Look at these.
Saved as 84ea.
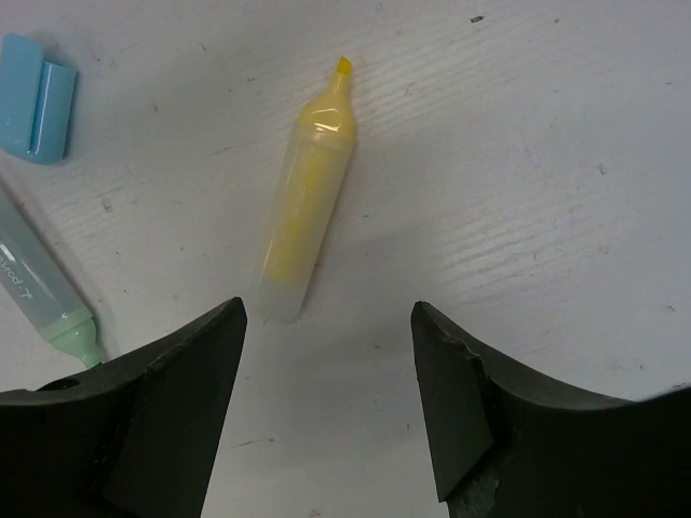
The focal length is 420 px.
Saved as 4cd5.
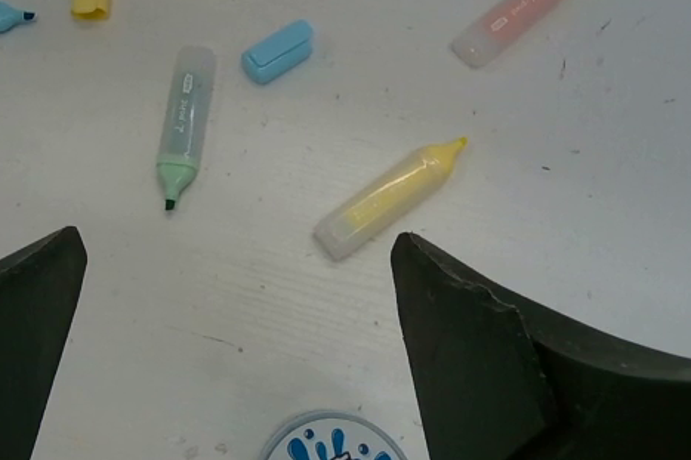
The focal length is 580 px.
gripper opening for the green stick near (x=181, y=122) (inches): 1
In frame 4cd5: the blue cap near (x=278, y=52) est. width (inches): 1
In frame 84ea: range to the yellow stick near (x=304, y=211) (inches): 6
